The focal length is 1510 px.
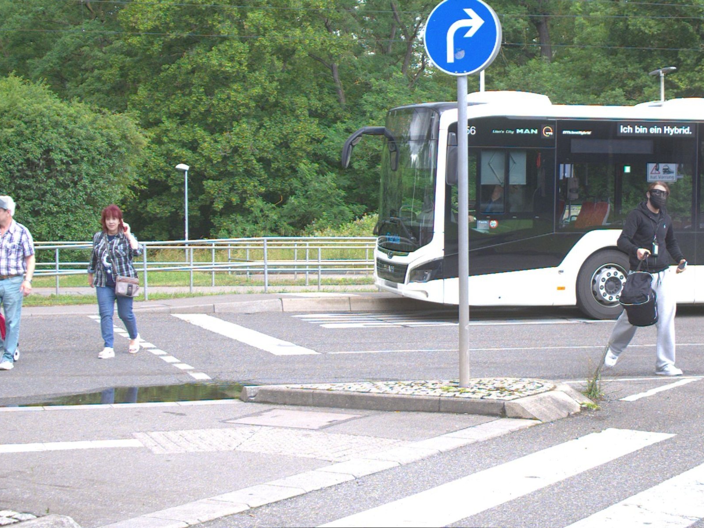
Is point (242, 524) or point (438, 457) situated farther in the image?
point (438, 457)

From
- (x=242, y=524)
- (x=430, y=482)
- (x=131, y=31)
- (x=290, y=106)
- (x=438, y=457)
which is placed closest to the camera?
(x=242, y=524)

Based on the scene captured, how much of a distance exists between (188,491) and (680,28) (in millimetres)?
47437

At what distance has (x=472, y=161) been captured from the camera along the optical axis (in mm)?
19329

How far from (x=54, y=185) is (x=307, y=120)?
867 inches

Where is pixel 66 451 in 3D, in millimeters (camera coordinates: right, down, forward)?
(-1769, 1156, 9379)

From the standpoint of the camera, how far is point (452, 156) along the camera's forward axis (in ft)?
63.7

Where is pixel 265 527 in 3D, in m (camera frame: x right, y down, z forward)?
(-0.42, 1.26, 7.30)

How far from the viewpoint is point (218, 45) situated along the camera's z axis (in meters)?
64.1

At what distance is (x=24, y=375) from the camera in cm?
1372

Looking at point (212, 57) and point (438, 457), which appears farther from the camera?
point (212, 57)

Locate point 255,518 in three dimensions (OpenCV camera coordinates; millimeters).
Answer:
(-482, 1270, 7579)

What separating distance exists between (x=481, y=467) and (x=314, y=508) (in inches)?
59.7

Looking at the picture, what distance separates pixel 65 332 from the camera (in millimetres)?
18275

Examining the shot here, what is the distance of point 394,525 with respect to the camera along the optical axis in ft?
24.2

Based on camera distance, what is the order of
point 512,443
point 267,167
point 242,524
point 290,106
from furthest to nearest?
point 290,106, point 267,167, point 512,443, point 242,524

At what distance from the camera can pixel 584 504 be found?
7937 millimetres

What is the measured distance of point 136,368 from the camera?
14.5 meters

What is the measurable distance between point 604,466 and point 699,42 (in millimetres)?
43317

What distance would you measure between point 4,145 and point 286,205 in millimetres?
20460

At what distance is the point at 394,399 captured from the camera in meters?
11.1

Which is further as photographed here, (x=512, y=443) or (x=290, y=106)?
(x=290, y=106)

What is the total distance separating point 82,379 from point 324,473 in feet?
18.0
